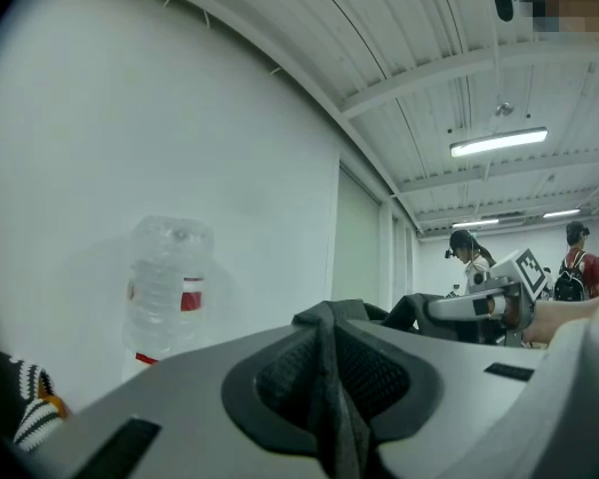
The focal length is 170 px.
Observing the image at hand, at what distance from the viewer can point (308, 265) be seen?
1.19 metres

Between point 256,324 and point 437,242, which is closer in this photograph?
point 256,324

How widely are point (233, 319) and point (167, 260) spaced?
1.644ft

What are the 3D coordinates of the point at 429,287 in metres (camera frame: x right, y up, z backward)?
(3.704, -1.457, -4.071)

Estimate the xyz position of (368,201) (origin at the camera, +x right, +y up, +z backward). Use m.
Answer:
(1.055, 0.581, -2.456)

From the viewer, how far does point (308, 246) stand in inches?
47.30

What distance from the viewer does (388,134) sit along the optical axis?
1.70m

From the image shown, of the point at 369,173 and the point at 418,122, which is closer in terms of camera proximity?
the point at 418,122

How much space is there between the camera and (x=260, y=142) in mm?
971

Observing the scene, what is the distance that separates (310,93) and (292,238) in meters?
1.26

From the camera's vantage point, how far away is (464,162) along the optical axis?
5.597ft

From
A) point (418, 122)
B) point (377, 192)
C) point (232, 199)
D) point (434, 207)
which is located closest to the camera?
point (232, 199)

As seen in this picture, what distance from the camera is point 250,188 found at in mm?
922

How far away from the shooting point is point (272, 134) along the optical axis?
1042mm

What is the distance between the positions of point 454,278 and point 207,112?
19.426ft

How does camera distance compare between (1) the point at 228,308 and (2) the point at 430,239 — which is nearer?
(1) the point at 228,308

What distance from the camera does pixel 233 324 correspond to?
0.79 m

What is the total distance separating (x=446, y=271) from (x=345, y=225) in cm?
427.3

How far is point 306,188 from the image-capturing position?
1.24 m

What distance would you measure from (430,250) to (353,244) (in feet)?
12.92

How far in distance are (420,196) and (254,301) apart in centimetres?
363.1

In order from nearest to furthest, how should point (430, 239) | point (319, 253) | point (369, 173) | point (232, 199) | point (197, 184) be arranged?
point (197, 184), point (232, 199), point (319, 253), point (369, 173), point (430, 239)

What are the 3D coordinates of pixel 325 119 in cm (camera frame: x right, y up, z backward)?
(23.8, 124.5, -153.3)
